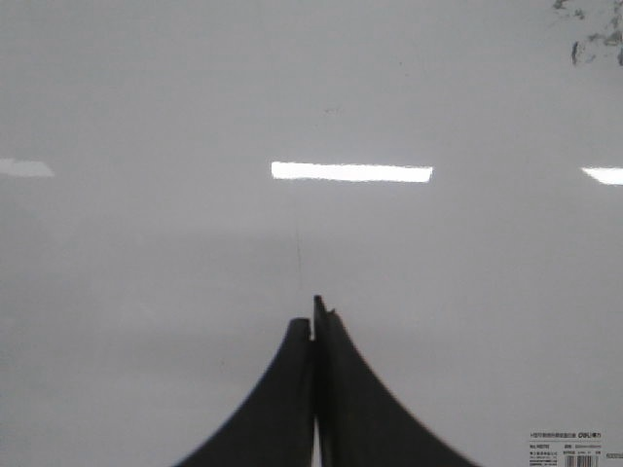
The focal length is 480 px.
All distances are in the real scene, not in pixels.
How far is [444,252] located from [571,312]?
0.083m

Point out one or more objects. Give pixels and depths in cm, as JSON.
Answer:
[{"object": "small printed label", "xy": [576, 449], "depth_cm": 28.8}]

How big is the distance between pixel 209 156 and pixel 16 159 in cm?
12.6

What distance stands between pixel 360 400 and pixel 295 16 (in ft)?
0.930

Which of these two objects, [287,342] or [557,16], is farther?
[557,16]

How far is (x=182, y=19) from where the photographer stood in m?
0.310

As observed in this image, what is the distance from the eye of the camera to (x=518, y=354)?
0.291 meters

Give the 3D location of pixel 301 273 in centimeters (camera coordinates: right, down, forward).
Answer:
(-0.5, 3.3, 30.8)

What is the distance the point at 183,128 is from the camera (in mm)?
310

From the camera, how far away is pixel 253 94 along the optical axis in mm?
309

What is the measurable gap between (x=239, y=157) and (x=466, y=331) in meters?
0.178

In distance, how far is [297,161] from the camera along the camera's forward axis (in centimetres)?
30.6

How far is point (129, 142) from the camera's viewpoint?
1.019ft

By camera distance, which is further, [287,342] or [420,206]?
[420,206]

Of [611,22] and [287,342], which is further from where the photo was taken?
[611,22]

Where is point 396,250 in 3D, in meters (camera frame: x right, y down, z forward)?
(0.055, 0.018, 0.299)

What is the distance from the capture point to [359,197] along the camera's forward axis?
30.2cm

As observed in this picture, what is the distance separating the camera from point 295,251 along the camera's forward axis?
12.16 inches
